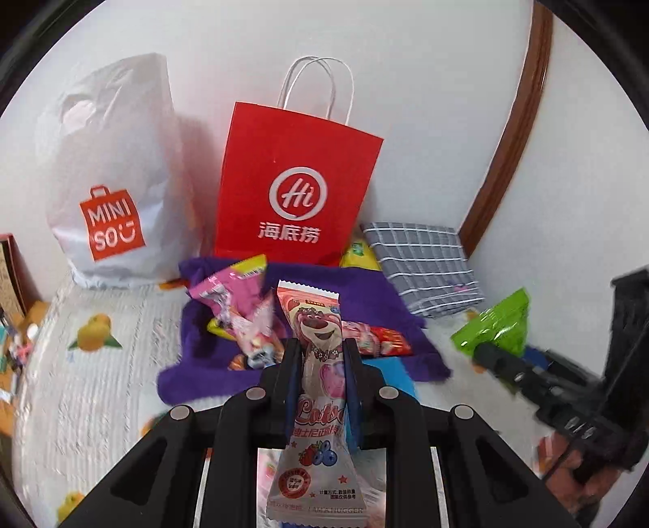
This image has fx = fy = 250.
### Depth estimate for the spot at (255, 220), please. In inches, please.
13.9 inches

### Check: the red paper bag nearer than 6.3 inches to camera? Yes or no?
no

### How far into the scene is the spot at (188, 194), counting from the camera (inches)?
12.4 inches

